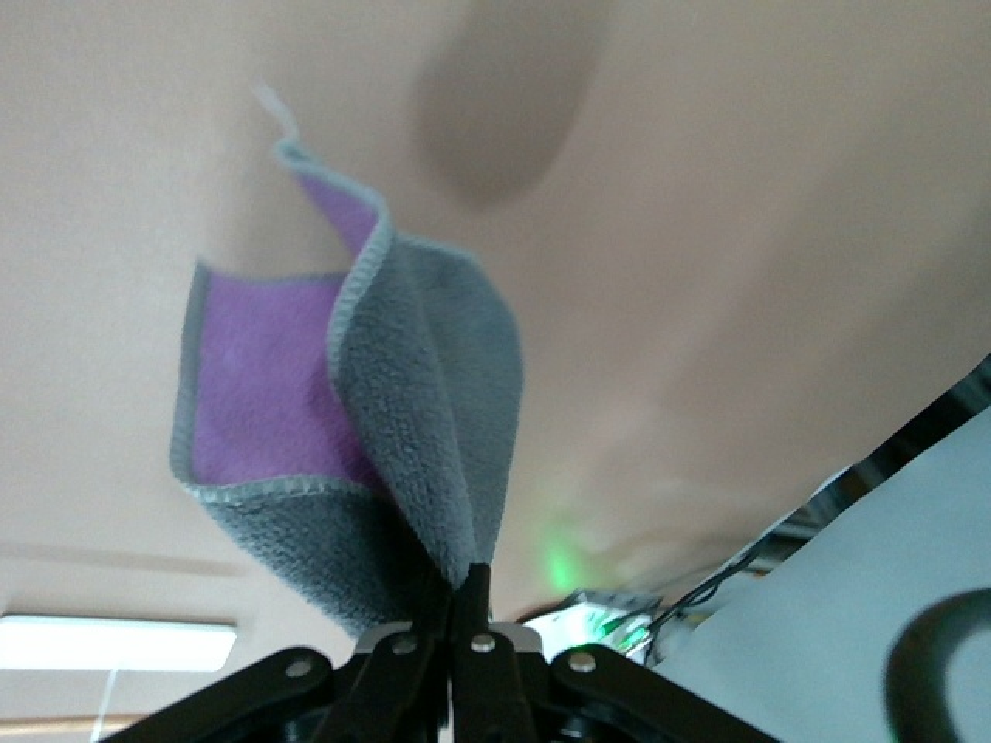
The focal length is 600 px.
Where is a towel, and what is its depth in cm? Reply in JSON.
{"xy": [349, 403], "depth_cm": 13.9}
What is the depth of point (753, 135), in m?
0.419
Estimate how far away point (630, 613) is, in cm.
87.6
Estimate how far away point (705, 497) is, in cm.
73.4
